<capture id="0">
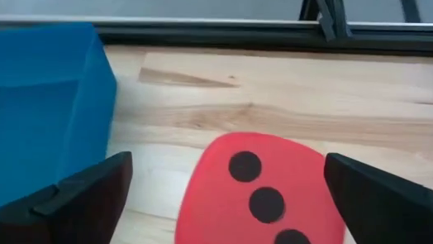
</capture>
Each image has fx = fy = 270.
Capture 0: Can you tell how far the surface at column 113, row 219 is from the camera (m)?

around 0.089 meters

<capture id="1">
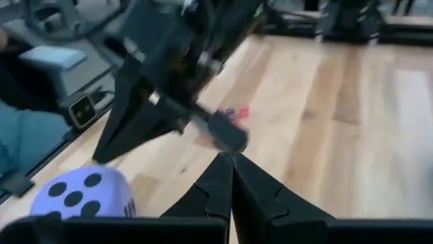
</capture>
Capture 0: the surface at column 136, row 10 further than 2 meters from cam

no

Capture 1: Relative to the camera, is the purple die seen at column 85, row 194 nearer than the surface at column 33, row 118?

yes

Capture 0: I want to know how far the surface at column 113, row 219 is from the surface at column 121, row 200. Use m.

around 0.008 meters

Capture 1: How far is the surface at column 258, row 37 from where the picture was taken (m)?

around 0.660 meters

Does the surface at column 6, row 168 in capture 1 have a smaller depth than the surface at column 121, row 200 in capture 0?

no

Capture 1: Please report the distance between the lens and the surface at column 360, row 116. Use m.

around 0.408 meters

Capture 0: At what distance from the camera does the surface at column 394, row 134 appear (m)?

around 0.223 meters

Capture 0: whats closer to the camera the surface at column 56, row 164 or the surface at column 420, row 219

the surface at column 420, row 219

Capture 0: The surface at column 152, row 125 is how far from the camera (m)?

around 0.252 meters

